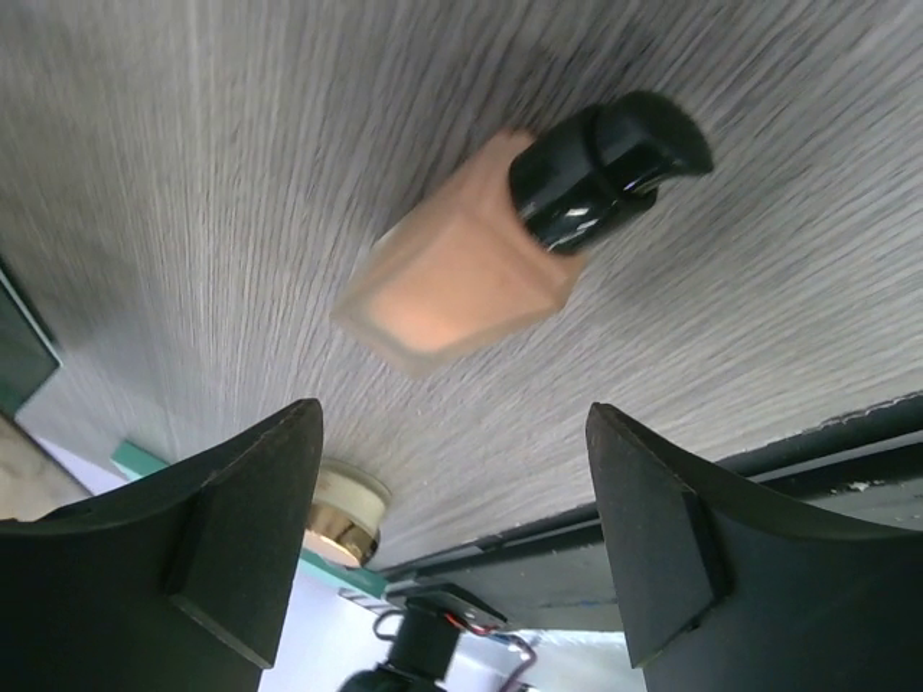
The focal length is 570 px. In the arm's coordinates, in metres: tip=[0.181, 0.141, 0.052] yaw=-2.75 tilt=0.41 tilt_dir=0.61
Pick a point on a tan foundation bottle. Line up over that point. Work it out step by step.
Tan foundation bottle: at (462, 281)
Going straight down, the gripper lands at: (508, 300)
Offset right in the image: about -0.002 m
Offset up in the image: about 0.041 m
Image right, in the arm's axes = (cos(yaw), sin(yaw)) = (cos(-2.75), sin(-2.75)) = (-0.924, -0.382)
Image up, in the arm's axes = (-sin(yaw), cos(yaw)) = (0.382, -0.924)
Move = offset right * image right + offset up * image up = -0.002 * (-0.924, -0.382) + 0.041 * (0.382, -0.924) = (0.018, -0.037) m
Goal = tip + move = (0.181, 0.141) + (0.018, -0.037) = (0.199, 0.104) m
Distance to move = sqrt(0.018^2 + (-0.037)^2) = 0.041 m
Lined up already (within 0.02 m)? 0.041 >= 0.02, so no
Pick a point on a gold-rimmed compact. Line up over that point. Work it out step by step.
Gold-rimmed compact: at (343, 521)
Going straight down, the gripper lands at: (508, 300)
Offset right in the image: about -0.075 m
Offset up in the image: about -0.200 m
Image right, in the arm's axes = (cos(yaw), sin(yaw)) = (cos(-2.75), sin(-2.75)) = (-0.924, -0.382)
Image up, in the arm's axes = (-sin(yaw), cos(yaw)) = (0.382, -0.924)
Move = offset right * image right + offset up * image up = -0.075 * (-0.924, -0.382) + (-0.200) * (0.382, -0.924) = (-0.007, 0.213) m
Goal = tip + move = (0.181, 0.141) + (-0.007, 0.213) = (0.174, 0.354) m
Distance to move = sqrt((-0.007)^2 + 0.213^2) = 0.213 m
Lined up already (within 0.02 m)? 0.213 >= 0.02, so no
